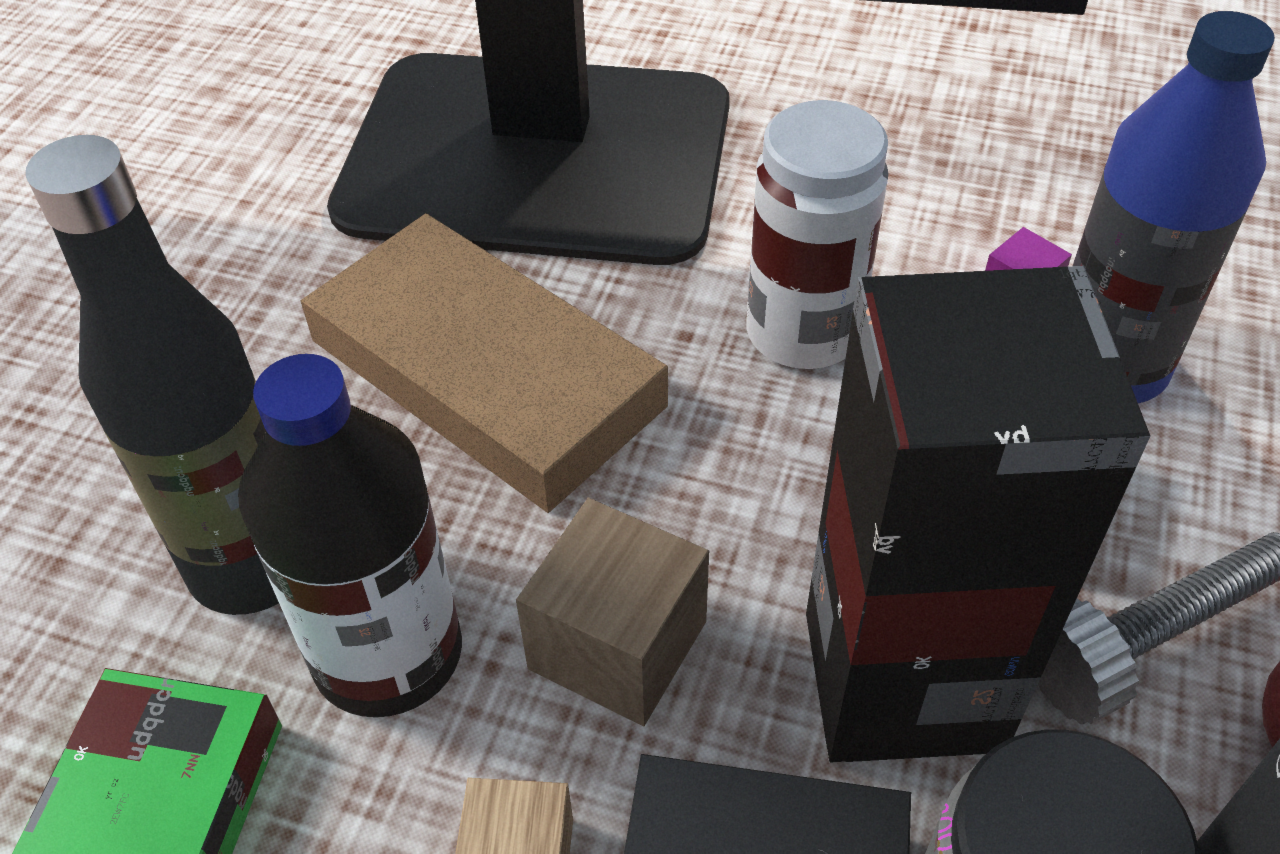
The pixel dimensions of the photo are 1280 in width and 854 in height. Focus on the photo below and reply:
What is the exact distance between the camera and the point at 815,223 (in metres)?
0.59

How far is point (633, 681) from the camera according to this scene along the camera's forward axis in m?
0.52

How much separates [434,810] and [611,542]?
0.13m

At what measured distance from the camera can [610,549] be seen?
20.93 inches

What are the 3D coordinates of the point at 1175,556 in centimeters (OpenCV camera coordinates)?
(24.4, 5.9, 59.3)

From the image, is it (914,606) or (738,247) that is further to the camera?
(738,247)

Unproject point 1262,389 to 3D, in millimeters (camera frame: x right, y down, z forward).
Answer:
(314, -19, 656)

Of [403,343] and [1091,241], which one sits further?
[403,343]

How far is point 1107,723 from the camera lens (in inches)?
21.30

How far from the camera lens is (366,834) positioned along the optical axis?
0.52 meters

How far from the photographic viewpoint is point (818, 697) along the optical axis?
1.808 ft

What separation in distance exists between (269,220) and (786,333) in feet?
1.03

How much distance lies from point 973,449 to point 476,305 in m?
0.34

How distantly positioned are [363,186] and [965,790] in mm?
501

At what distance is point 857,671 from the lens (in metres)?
0.47

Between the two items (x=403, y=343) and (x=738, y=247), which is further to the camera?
(x=738, y=247)

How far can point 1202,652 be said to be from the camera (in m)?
0.56
